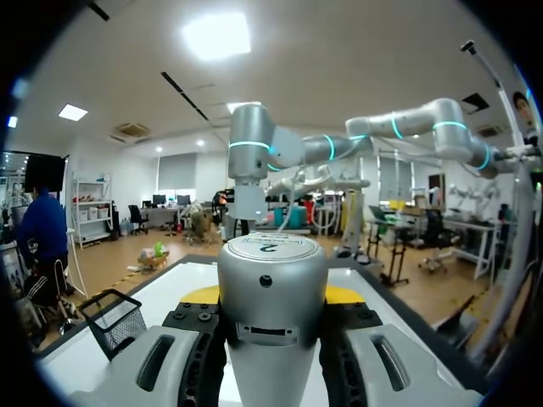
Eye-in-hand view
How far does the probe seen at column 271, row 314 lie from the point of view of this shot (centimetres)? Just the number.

6

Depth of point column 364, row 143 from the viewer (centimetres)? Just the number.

59

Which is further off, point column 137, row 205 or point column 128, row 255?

point column 137, row 205

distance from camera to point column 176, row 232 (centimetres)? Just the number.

452

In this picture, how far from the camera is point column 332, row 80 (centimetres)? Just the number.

195

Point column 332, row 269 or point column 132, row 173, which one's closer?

point column 332, row 269

